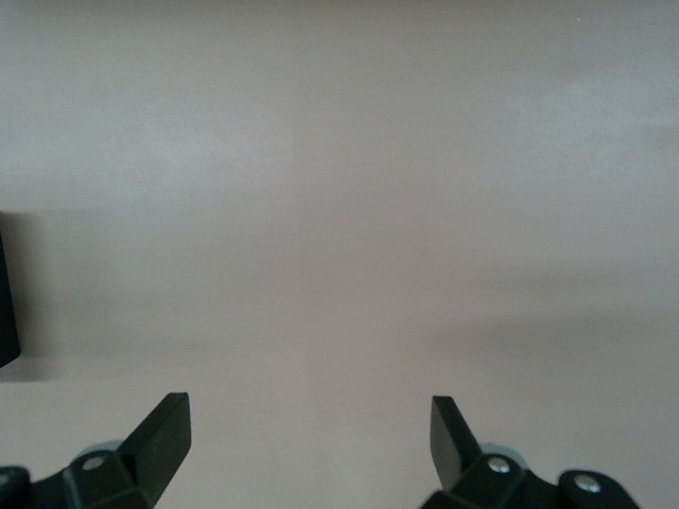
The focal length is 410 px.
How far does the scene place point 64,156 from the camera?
0.570m

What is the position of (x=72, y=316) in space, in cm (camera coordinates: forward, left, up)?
(60.5, 40.1, -9.0)

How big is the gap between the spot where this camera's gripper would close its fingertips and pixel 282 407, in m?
0.480

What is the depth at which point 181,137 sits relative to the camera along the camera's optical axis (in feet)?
1.831

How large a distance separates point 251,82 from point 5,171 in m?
0.376

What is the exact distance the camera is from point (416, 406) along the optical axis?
59.6 centimetres

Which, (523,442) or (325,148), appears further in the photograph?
(523,442)

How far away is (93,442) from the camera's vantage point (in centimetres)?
63.3

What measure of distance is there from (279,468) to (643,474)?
535 millimetres

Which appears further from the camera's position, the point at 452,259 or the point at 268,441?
the point at 268,441

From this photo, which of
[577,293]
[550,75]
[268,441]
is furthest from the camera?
[268,441]

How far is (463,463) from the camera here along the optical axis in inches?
4.49

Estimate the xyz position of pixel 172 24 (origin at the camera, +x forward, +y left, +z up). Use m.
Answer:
(0.537, 0.224, 0.306)

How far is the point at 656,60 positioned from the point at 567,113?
12.2cm

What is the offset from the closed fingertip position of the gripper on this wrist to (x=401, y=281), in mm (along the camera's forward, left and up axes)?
(407, -93, 25)

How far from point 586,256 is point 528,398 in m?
0.216

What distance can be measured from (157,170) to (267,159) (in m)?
0.156

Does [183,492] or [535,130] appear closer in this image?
[535,130]

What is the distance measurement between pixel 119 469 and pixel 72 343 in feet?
2.013

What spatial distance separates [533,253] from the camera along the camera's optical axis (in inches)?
21.88

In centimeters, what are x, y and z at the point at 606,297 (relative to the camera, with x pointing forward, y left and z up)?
(55.9, -36.3, -5.7)

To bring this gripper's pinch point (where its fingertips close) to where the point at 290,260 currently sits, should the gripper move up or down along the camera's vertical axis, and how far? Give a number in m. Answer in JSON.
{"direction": "up", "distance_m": 0.054}

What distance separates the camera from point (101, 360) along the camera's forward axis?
2.010 ft

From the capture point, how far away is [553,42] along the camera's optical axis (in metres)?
0.516

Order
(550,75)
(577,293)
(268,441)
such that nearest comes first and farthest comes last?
1. (550,75)
2. (577,293)
3. (268,441)

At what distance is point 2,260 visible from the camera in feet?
1.940

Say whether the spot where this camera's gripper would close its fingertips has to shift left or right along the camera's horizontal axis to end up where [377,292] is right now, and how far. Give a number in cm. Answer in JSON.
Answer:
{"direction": "right", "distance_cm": 6.0}
